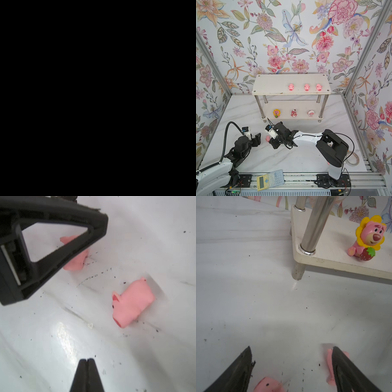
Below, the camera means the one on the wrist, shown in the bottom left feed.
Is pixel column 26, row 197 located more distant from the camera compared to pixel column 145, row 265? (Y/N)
N
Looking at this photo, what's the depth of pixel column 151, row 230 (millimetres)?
175 millimetres
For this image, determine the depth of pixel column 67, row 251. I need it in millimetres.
101 millimetres
